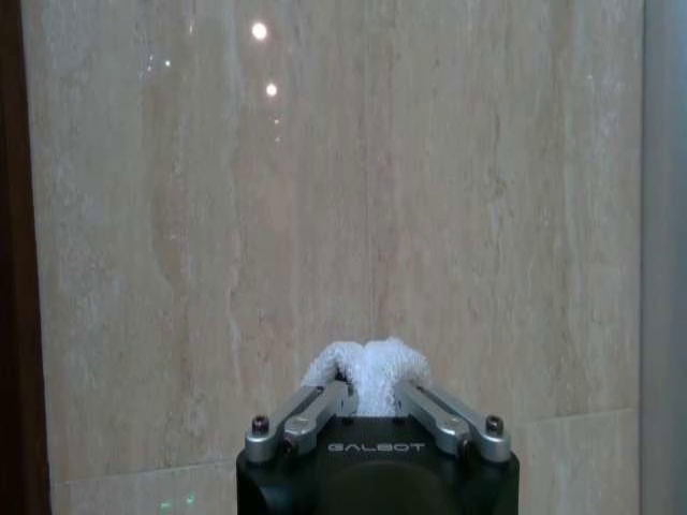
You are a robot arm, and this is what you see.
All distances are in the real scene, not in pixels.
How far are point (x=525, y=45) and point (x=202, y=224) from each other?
11.8 inches
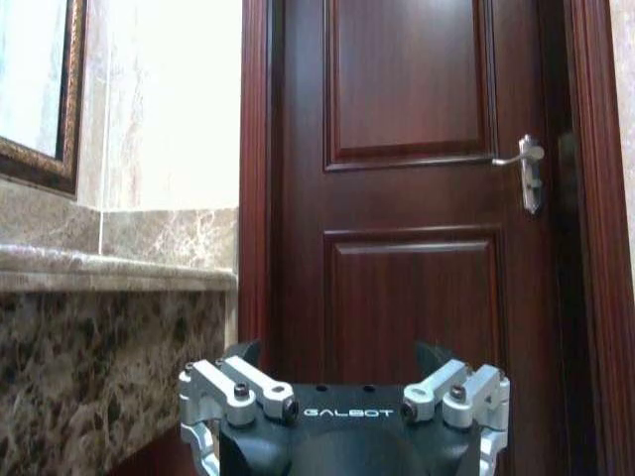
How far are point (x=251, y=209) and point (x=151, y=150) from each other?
12.8 inches
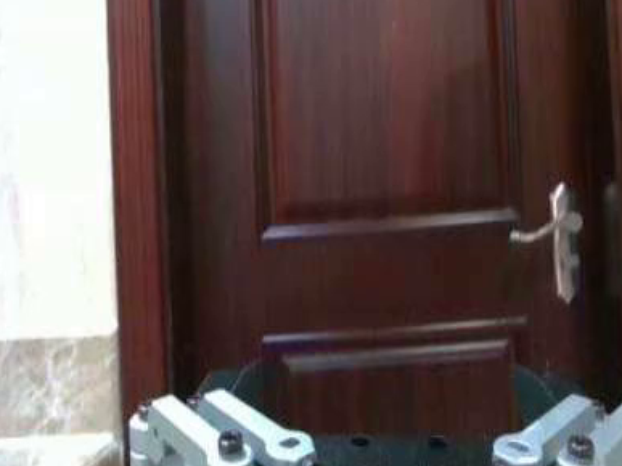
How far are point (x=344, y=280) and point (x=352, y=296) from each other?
1.0 inches
